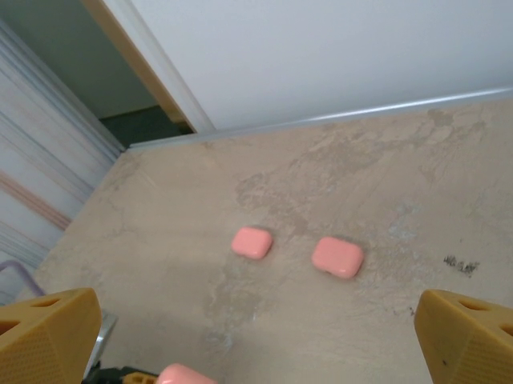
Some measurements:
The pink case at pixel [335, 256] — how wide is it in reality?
5.9 cm
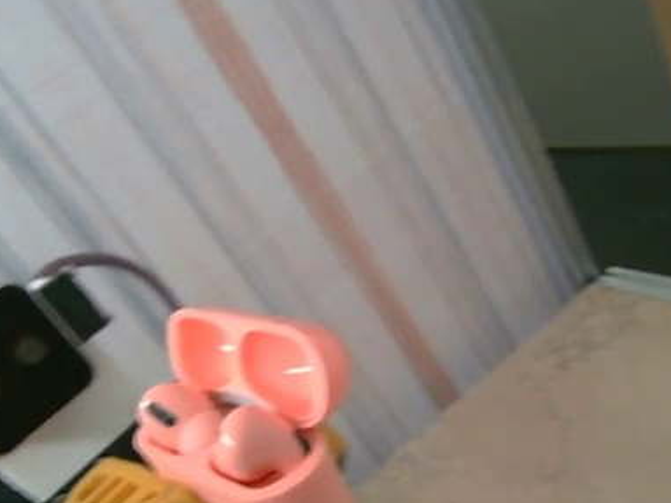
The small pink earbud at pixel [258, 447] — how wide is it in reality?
1.7 cm
